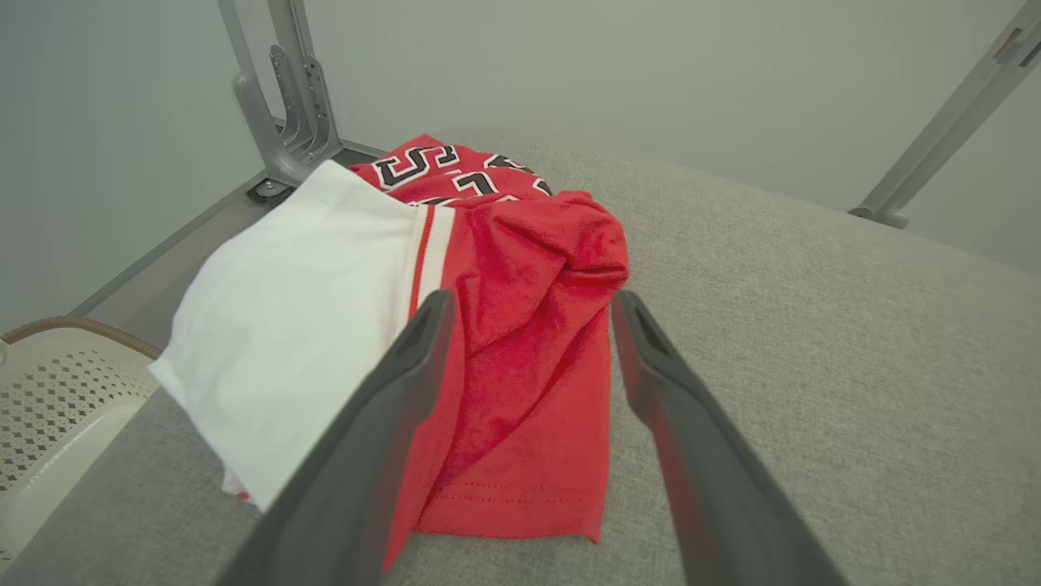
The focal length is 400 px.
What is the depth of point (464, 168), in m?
0.259
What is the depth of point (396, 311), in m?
0.171
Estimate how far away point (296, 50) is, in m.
0.712
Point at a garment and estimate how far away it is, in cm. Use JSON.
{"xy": [305, 295], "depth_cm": 16.0}
